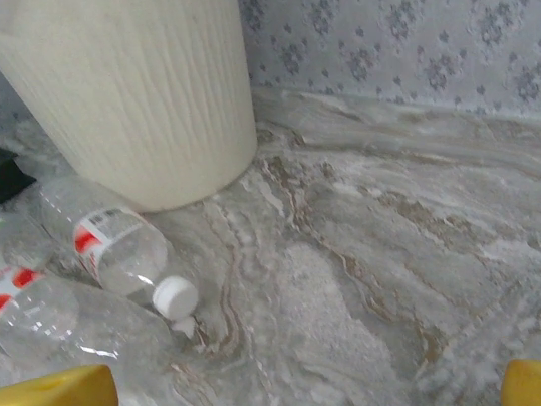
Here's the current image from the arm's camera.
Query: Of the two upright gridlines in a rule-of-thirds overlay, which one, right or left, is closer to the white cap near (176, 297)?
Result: Left.
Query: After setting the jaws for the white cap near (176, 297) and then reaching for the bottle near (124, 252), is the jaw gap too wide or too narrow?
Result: Too narrow.
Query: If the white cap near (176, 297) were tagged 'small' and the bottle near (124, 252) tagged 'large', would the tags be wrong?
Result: No.
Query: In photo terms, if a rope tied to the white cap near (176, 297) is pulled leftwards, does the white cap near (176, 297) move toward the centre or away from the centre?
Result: Away from the centre.
